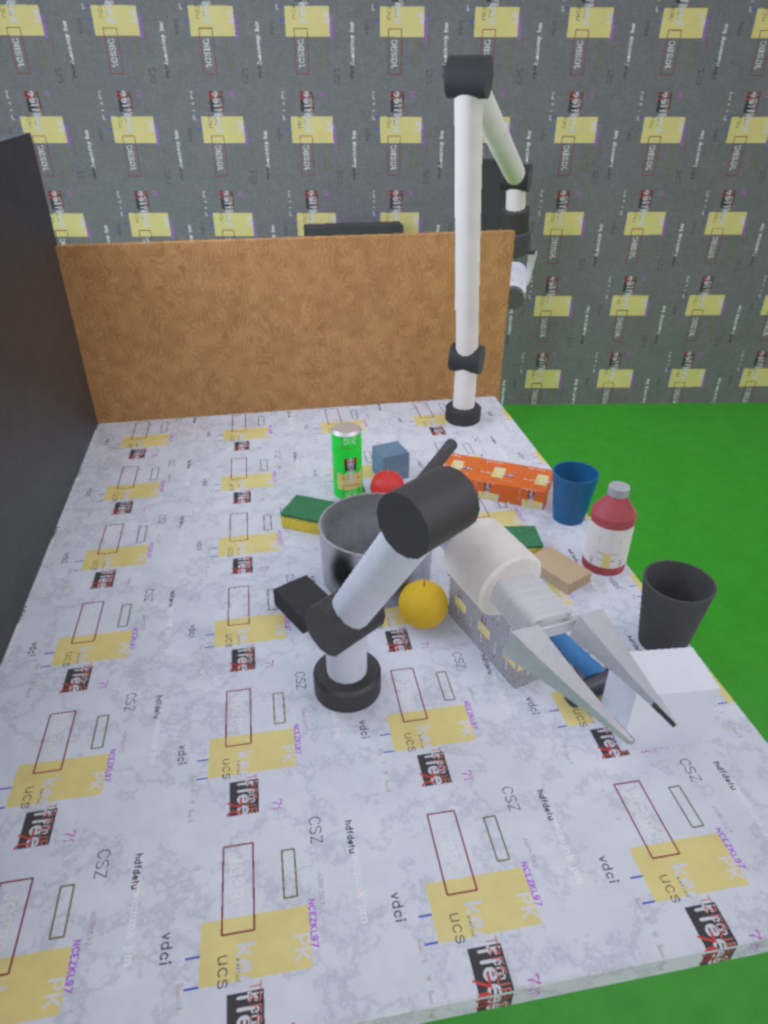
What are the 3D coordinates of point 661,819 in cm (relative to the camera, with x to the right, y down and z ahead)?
(28.7, 31.8, 71.3)

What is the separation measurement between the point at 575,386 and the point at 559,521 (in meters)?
2.792

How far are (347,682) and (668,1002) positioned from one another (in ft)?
3.673

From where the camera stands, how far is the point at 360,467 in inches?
48.00

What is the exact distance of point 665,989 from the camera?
138.5cm

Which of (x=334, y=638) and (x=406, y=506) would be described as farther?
(x=334, y=638)

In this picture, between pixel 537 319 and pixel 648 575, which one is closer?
pixel 648 575

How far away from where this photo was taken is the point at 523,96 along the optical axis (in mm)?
3034

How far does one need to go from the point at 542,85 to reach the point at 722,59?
2.548 ft

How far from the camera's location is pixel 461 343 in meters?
1.410

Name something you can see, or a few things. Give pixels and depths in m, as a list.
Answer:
- box [562, 570]: 1.036 m
- cup [670, 614]: 0.863 m

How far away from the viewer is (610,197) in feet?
10.712

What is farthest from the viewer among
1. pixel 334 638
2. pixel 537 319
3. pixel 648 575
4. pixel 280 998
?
pixel 537 319

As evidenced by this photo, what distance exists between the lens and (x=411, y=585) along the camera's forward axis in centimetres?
94.3

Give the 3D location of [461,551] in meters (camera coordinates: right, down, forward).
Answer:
(0.075, 0.038, 0.669)

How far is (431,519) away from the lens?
58.1 centimetres

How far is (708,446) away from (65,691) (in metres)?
3.279

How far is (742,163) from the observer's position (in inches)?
126.05
